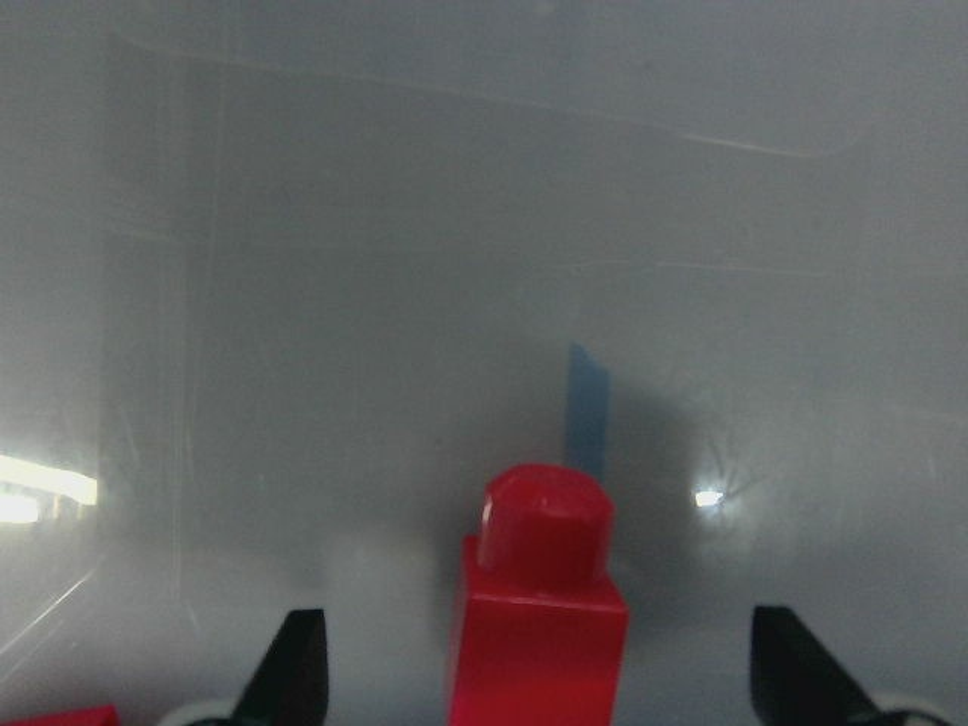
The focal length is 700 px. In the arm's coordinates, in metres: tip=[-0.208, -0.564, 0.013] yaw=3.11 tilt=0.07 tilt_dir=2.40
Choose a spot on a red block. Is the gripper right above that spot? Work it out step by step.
Red block: at (542, 613)
Going straight down, the gripper lands at: (542, 617)
Offset right in the picture ~ -0.002 m
Offset up in the picture ~ 0.013 m
Picture right, in the arm's axes = (cos(yaw), sin(yaw)) = (cos(3.11), sin(3.11)) = (-1.000, 0.032)
Picture up, in the arm's axes = (-sin(yaw), cos(yaw)) = (-0.032, -1.000)
Move = offset right * picture right + offset up * picture up = -0.002 * (-1.000, 0.032) + 0.013 * (-0.032, -1.000) = (0.002, -0.013) m
Target = tip + move = (-0.208, -0.564) + (0.002, -0.013) = (-0.206, -0.577) m
Length of the move = sqrt(0.002**2 + (-0.013)**2) = 0.013 m
Lined up (within 0.02 m)? 0.013 < 0.02, so yes
